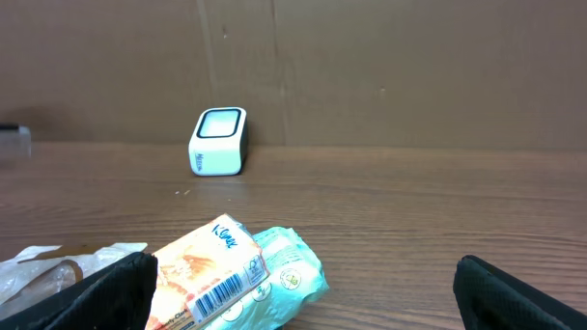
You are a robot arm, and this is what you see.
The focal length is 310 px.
(1) lateral delta fingertips to the orange Kleenex tissue pack located at x=213, y=270
A: left: 5 cm
B: right: 5 cm
Solution: A
(2) the move, not forward, that aims the claw at the teal pack located at x=294, y=287?
A: left: 1 cm, then up: 8 cm
B: left: 1 cm, then down: 8 cm
Solution: B
(3) how far forward along the tool axis is the teal pack located at x=294, y=287 relative to the finger tips
A: 7 cm
B: 3 cm
Solution: A
(4) Need the vertical delta between the gripper's pointing axis and the orange Kleenex tissue pack located at x=213, y=270 in gripper coordinates.
A: up: 6 cm
B: down: 6 cm
Solution: B
(5) how far forward along the tool axis is the orange Kleenex tissue pack located at x=213, y=270 relative to the finger tips
A: 3 cm
B: 2 cm
C: 6 cm
Solution: C
